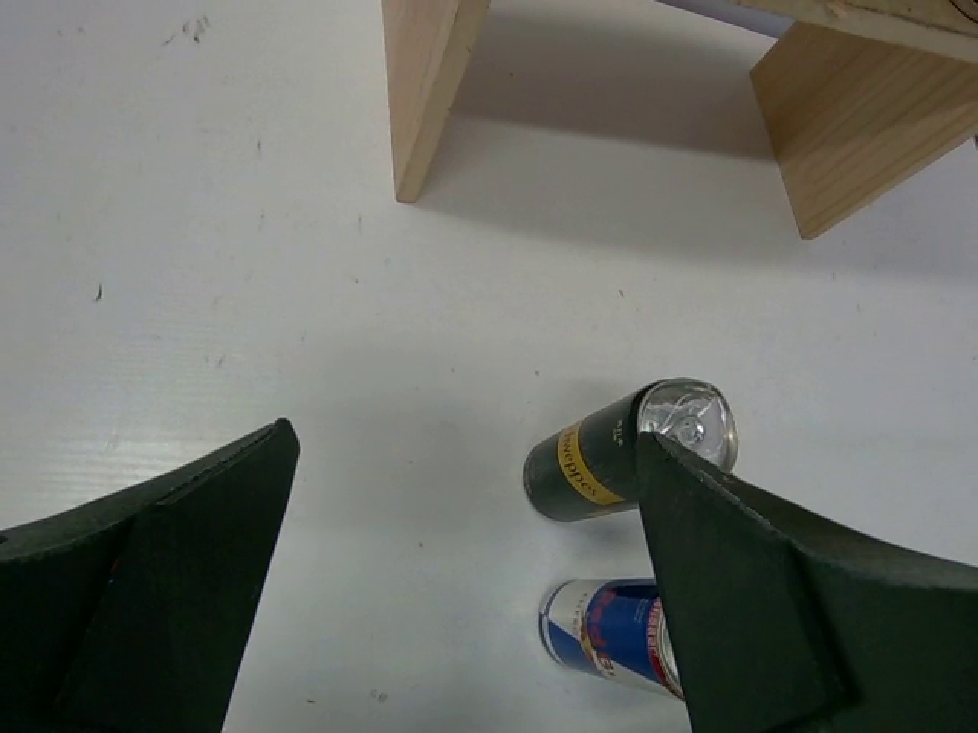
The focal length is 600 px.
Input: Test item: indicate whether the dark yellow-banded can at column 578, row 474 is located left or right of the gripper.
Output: Hmm, right.
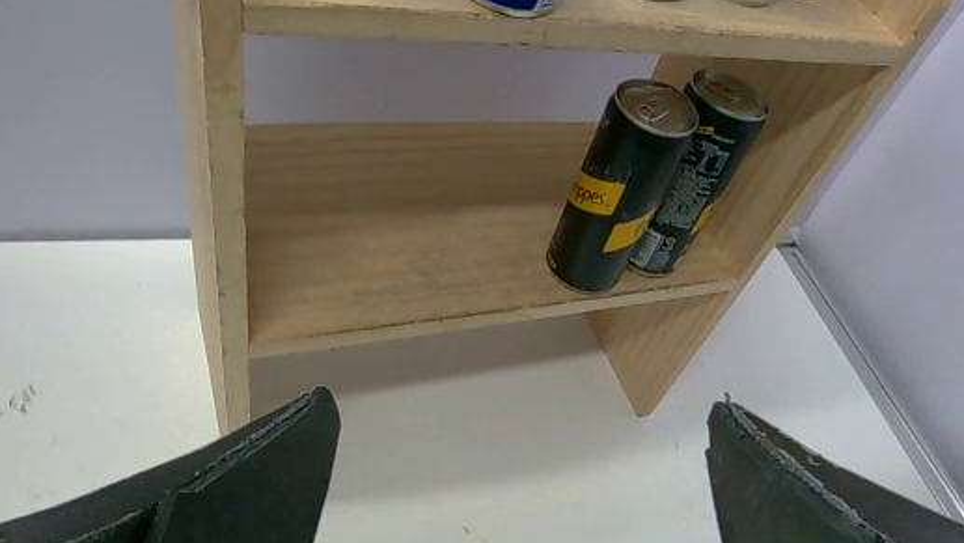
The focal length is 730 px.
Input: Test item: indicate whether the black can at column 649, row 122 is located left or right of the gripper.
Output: Hmm, right.
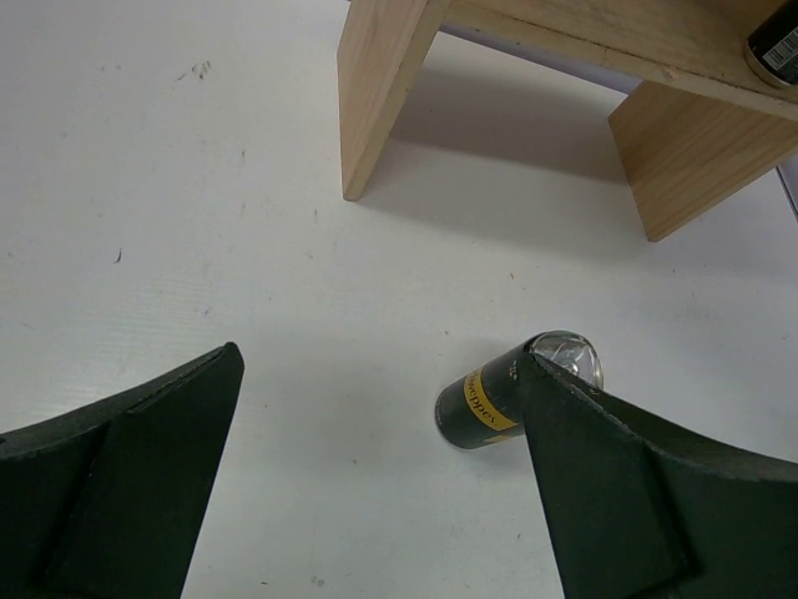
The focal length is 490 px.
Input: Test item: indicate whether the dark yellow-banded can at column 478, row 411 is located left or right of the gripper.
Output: Hmm, right.
